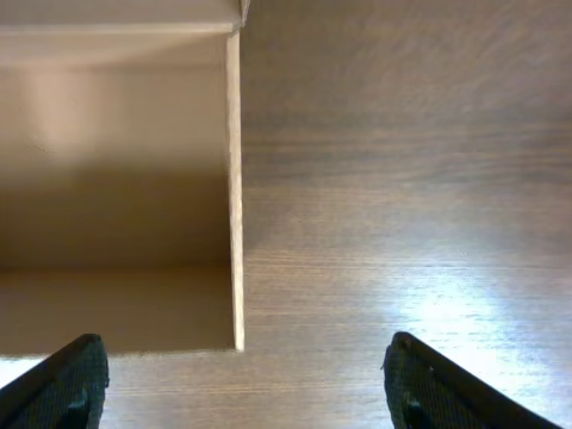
Of the surface at (101, 333) and the surface at (354, 352), the camera is closer to the surface at (101, 333).
The range from the camera to the surface at (277, 392) is 30.2 cm.
Comparing how far the surface at (536, 273) and the surface at (11, 314) are from the camera, the farther is the surface at (536, 273).
